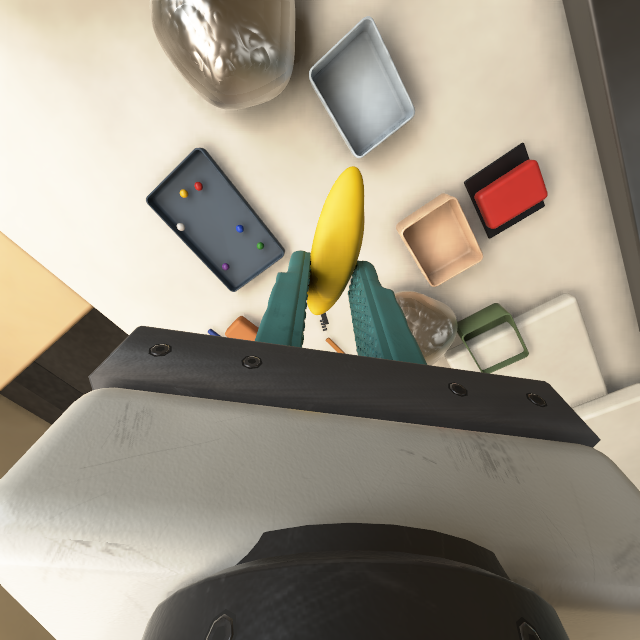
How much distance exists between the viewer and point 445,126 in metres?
0.468

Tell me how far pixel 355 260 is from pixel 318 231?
2.7 cm

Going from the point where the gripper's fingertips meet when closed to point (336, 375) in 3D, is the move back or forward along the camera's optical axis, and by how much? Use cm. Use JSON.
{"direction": "back", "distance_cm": 11.3}

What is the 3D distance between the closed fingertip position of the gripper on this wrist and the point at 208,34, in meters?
0.346

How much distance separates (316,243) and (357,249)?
22 mm

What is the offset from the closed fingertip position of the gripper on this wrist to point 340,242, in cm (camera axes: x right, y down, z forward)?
(0.4, -1.2, -2.9)

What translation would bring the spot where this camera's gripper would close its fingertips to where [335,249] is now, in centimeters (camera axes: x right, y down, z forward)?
(0.2, -0.9, -2.7)

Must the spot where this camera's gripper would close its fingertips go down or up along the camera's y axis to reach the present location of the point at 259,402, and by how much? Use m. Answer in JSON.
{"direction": "down", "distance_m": 0.045}

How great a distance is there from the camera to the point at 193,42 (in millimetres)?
335

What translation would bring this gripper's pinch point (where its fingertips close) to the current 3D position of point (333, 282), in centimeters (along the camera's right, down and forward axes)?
(0.1, 0.7, -1.8)

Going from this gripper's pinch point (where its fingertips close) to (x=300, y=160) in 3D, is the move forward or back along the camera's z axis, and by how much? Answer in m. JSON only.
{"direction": "forward", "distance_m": 0.314}

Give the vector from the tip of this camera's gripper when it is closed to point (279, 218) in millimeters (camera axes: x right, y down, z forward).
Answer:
(-81, -158, 362)

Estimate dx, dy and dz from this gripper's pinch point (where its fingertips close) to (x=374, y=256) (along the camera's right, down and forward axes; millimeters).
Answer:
(99, -95, 394)

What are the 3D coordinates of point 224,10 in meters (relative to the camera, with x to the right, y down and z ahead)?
(-0.103, -0.334, 0.321)

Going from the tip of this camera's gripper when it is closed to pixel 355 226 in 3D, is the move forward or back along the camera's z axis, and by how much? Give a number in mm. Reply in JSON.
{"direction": "back", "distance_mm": 32}

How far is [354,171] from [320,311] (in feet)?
0.261

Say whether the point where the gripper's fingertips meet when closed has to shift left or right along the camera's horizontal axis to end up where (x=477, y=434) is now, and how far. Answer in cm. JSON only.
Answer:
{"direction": "right", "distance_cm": 2.6}

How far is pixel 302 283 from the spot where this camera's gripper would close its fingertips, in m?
0.050

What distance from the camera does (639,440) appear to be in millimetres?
715

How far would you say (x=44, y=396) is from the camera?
1.887 meters
